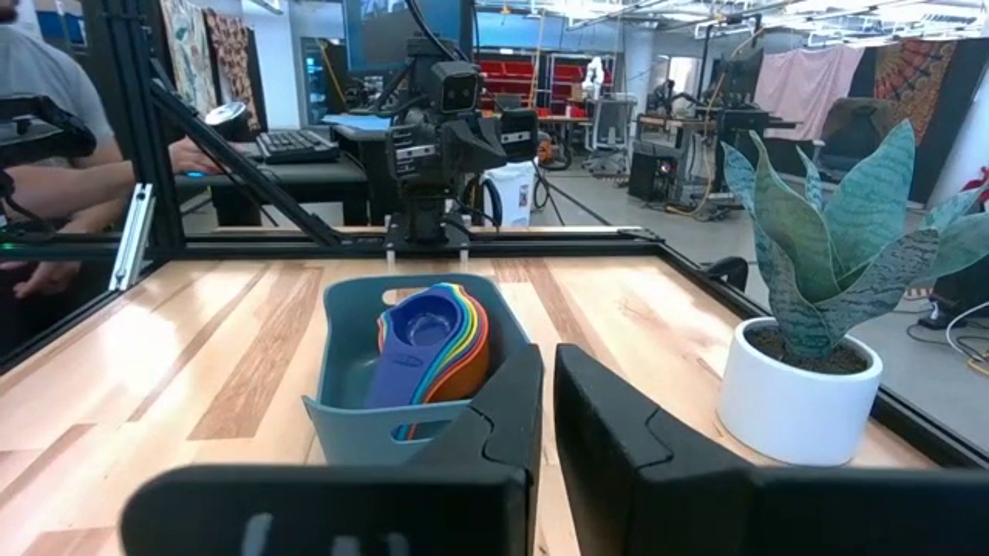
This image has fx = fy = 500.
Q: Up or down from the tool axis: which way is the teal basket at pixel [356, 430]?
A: For pointing at the teal basket at pixel [356, 430], the required vertical shift in the gripper frame is down.
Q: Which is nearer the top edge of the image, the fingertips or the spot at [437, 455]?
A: The fingertips are nearer the top of the image than the spot at [437, 455].
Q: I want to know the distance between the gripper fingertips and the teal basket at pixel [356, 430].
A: Around 17.7 centimetres to the teal basket at pixel [356, 430].
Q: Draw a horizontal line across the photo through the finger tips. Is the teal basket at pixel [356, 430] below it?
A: Yes.
